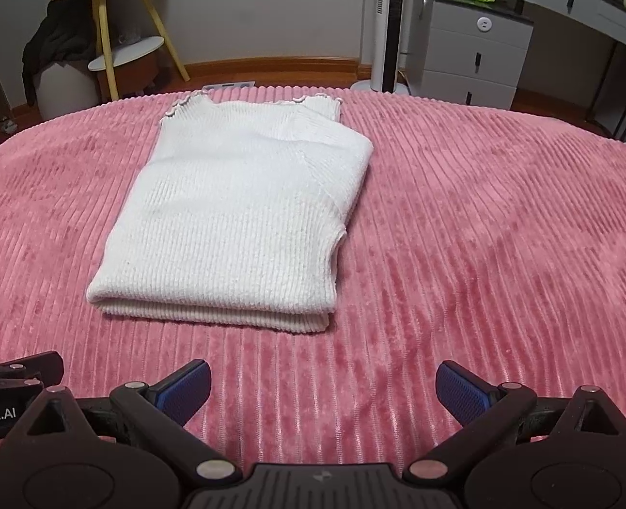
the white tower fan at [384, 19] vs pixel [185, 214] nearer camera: Pixel [185, 214].
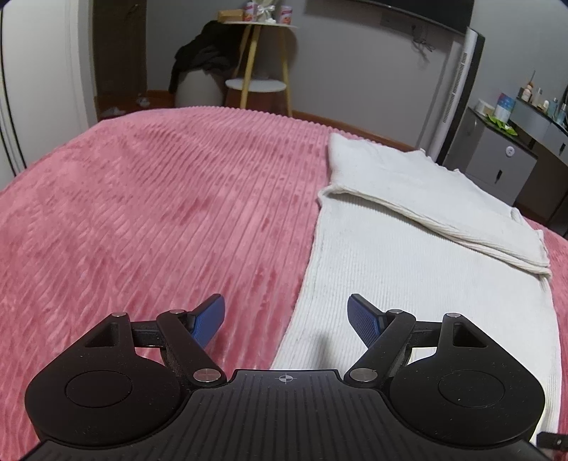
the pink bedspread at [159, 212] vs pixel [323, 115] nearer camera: The pink bedspread at [159, 212].
